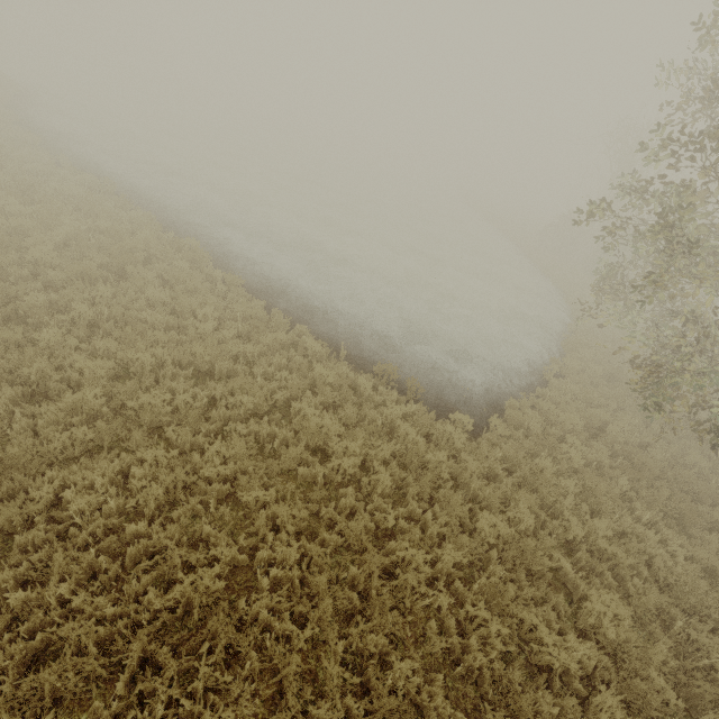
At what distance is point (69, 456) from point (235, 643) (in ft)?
12.2

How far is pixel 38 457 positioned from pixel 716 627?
11077 mm

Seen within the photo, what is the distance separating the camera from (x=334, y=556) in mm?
5375

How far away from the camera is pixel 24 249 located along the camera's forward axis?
29.2 ft

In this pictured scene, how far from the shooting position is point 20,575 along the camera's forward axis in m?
4.06

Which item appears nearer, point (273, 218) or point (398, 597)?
point (398, 597)

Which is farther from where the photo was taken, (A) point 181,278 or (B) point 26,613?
(A) point 181,278

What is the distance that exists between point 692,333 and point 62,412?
1376 cm

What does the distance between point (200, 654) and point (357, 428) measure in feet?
13.5

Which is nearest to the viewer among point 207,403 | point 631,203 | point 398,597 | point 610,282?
point 398,597

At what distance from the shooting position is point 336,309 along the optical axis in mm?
12078

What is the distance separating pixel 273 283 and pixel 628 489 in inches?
445

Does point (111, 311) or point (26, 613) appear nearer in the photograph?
point (26, 613)

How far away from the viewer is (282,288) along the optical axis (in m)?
12.2

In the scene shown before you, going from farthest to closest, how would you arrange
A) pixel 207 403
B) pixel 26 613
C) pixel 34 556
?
pixel 207 403
pixel 34 556
pixel 26 613

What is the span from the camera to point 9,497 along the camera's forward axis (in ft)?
15.4

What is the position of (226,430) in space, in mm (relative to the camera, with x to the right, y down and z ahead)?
(-2468, 1322, 6664)

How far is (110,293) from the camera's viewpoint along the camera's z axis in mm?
8750

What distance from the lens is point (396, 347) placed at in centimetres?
1113
